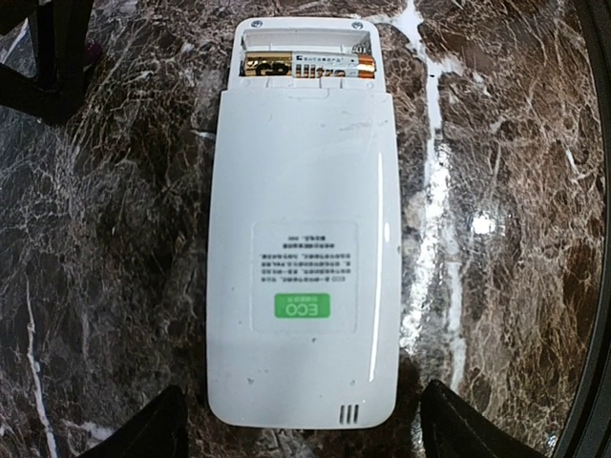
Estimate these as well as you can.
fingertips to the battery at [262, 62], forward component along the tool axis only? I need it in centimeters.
approx. 5.0cm
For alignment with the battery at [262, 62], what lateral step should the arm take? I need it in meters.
left: 0.014m
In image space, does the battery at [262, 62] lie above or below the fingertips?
above
